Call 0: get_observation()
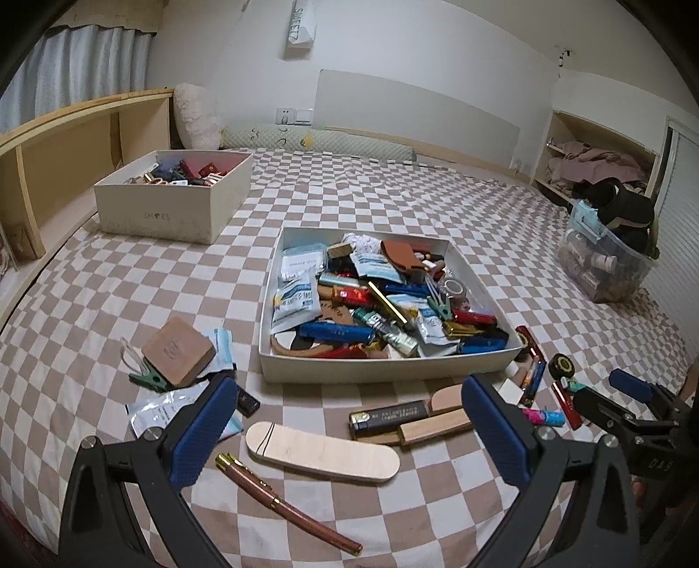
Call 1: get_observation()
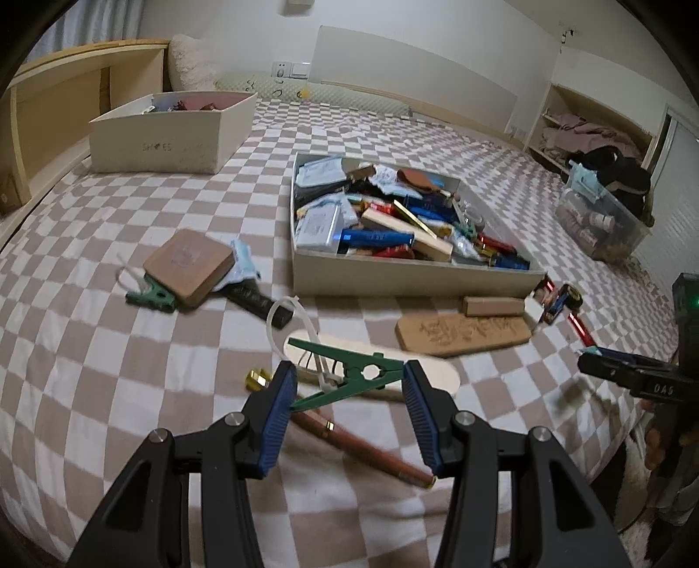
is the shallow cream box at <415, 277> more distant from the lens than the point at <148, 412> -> yes
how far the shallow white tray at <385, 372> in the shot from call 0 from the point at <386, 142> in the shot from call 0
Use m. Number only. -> 1.168
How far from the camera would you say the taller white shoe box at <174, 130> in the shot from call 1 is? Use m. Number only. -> 0.306
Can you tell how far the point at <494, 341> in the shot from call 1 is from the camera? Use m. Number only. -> 0.234
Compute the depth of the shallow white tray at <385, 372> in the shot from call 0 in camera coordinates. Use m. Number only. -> 0.264
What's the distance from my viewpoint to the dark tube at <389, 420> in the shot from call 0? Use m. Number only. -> 0.230
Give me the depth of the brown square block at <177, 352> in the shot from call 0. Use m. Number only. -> 0.234
